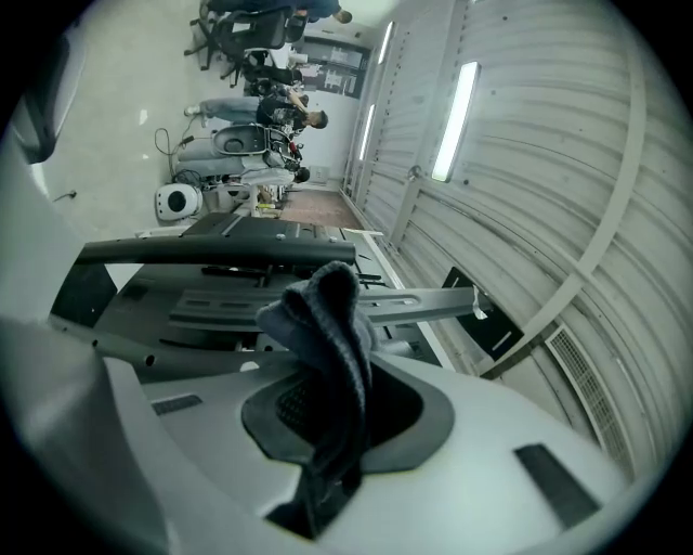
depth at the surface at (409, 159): 212.9 cm
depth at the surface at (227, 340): 15.8 cm
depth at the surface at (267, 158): 119.4 cm
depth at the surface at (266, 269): 25.8 cm
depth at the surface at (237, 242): 23.0 cm
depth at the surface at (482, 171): 110.5 cm
